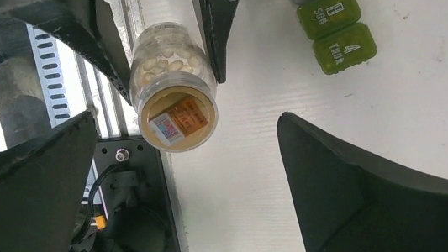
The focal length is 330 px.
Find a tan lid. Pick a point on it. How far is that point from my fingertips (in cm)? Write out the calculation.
Where the fingertips would meet: at (187, 118), depth ≈ 14.9 cm
Tan lid: at (178, 115), depth ≈ 16.1 cm
Forward = object depth − fingertip depth = 16.1 − 14.9 = 1.2 cm
Right of the fingertips ≈ -0.4 cm
Down from the fingertips ≈ 0.0 cm
Total distance = √(forward² + right² + down²) = √(1.2² + (-0.4)² + 0.0²) = 1.3 cm
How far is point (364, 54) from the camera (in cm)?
23.9
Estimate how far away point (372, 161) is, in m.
0.09
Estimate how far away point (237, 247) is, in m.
0.32
